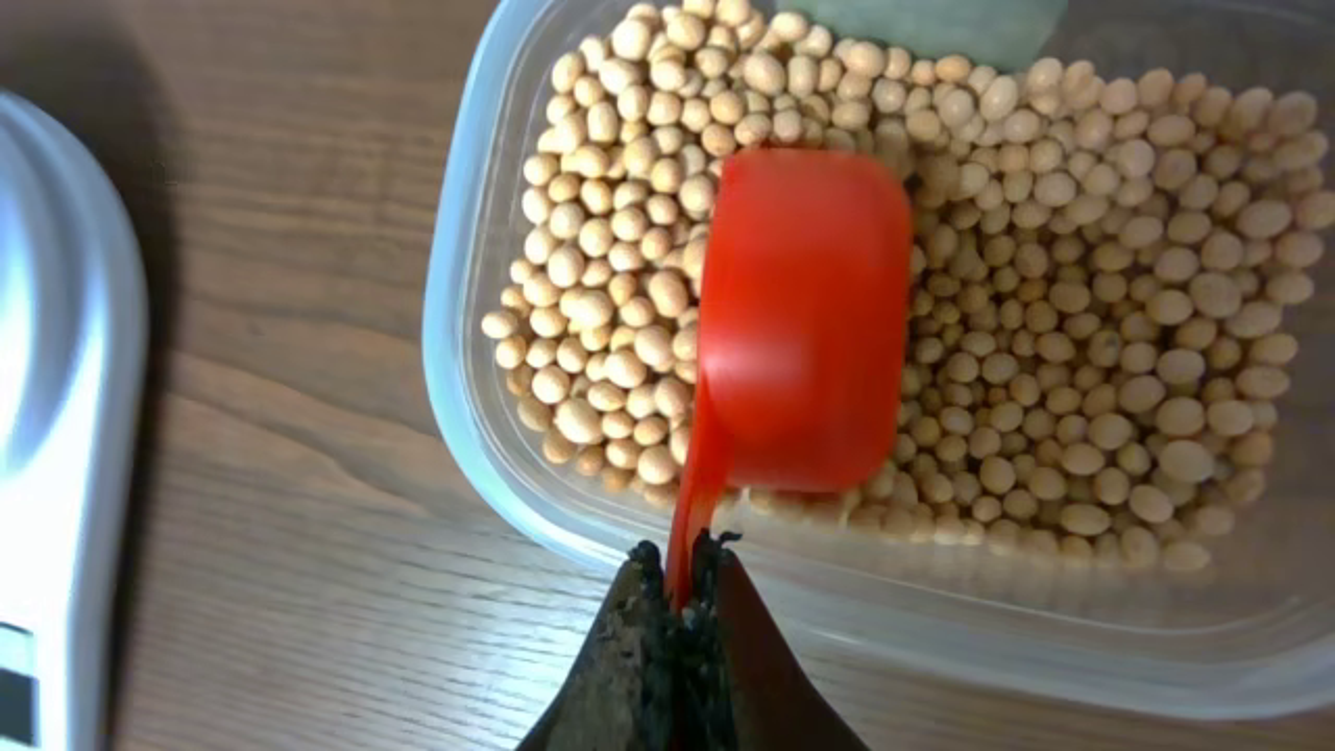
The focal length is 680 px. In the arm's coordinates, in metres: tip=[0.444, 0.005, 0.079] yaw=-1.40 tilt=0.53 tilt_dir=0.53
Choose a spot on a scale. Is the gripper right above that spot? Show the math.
Scale: pixel (71, 272)
Where the gripper would land: (728, 523)
Gap right in the image ≈ -0.186 m
Gap up in the image ≈ 0.068 m
Image right, in the arm's axes = (cos(yaw), sin(yaw)) = (cos(-1.40), sin(-1.40)) = (0.170, -0.985)
Image up, in the arm's axes = (-sin(yaw), cos(yaw)) = (0.985, 0.170)
Move = gap right · image right + gap up · image up = -0.186 · (0.170, -0.985) + 0.068 · (0.985, 0.170) = (0.035, 0.195) m
New position = tip + move = (0.444, 0.005) + (0.035, 0.195) = (0.479, 0.200) m
Distance to move = √(0.035² + 0.195²) = 0.198 m
Lined up (within 0.02 m)? 0.198 ≥ 0.02, so no
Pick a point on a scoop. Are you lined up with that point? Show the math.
Scoop: pixel (804, 293)
Where the gripper would land: (728, 523)
Gap right in the image ≈ 0.020 m
Gap up in the image ≈ 0.047 m
Image right, in the arm's axes = (cos(yaw), sin(yaw)) = (cos(-1.40), sin(-1.40)) = (0.170, -0.985)
Image up, in the arm's axes = (-sin(yaw), cos(yaw)) = (0.985, 0.170)
Move = gap right · image right + gap up · image up = 0.020 · (0.170, -0.985) + 0.047 · (0.985, 0.170) = (0.050, -0.012) m
New position = tip + move = (0.444, 0.005) + (0.050, -0.012) = (0.494, -0.007) m
Distance to move = √(0.050² + (-0.012)²) = 0.051 m
Lined up (within 0.02 m)? 0.051 ≥ 0.02, so no
